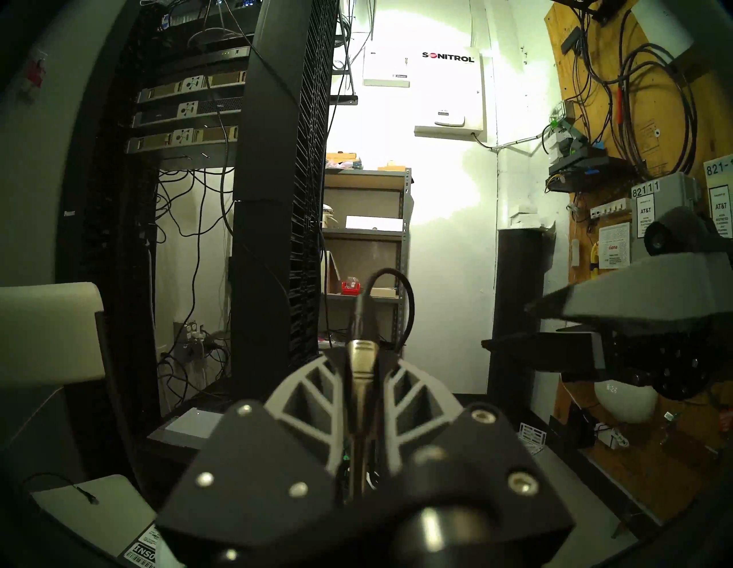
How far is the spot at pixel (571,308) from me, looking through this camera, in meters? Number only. 0.095
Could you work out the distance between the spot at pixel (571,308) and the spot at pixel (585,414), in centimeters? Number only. 148.2
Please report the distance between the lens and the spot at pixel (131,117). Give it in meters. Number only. 0.743
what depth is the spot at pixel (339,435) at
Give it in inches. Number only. 2.9
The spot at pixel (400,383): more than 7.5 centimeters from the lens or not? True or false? True
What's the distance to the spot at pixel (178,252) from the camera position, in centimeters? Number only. 133.6
